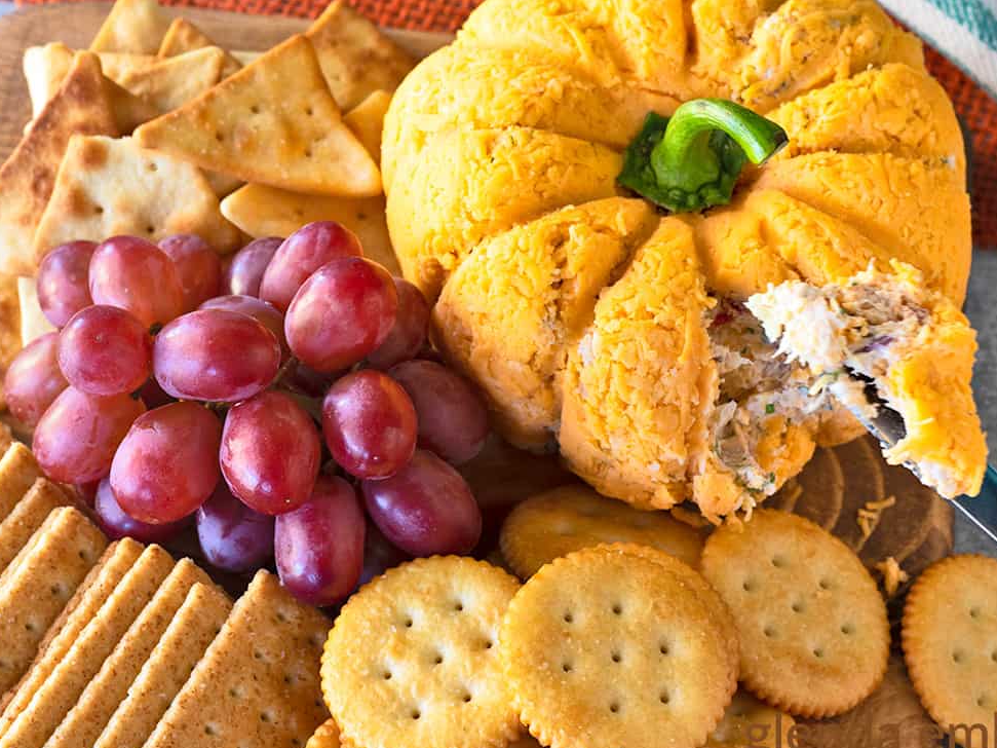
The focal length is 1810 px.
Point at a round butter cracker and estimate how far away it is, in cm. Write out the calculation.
Position in the image: (799, 612)
Edges: (748, 522), (855, 704)
Apparent size = √((855 − 748)² + (704 − 522)²) = 211 px
True size ≈ 5.0 cm
Distance = focal length × true size / apparent size = 1810 × 5.0 / 211 = 42.9 cm
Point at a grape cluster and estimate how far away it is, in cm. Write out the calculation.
Position in the image: (253, 406)
Edges: (42, 336), (474, 501)
Apparent size = √((474 − 42)² + (501 − 336)²) = 462 px
True size ≈ 10.4 cm
Distance = focal length × true size / apparent size = 1810 × 10.4 / 462 = 40.7 cm
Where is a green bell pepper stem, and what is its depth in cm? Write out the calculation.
Position in the image: (696, 153)
Edges: (619, 182), (776, 124)
Apparent size = √((776 − 619)² + (182 − 124)²) = 167 px
True size ≈ 3.8 cm
Distance = focal length × true size / apparent size = 1810 × 3.8 / 167 = 41.2 cm
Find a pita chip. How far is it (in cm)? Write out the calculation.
Position in the image: (270, 128)
Edges: (145, 123), (369, 153)
Apparent size = √((369 − 145)² + (153 − 123)²) = 226 px
True size ≈ 5.9 cm
Distance = focal length × true size / apparent size = 1810 × 5.9 / 226 = 47.3 cm
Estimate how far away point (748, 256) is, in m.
0.399
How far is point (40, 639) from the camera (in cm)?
41.0
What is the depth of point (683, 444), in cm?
40.6
